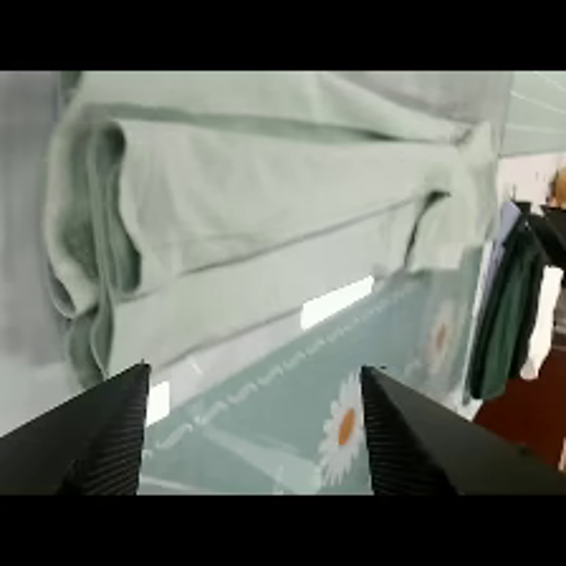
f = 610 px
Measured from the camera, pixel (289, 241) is 16.0 in away.
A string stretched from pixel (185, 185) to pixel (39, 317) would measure 4.0 in.
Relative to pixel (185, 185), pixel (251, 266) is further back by 2.6 in.
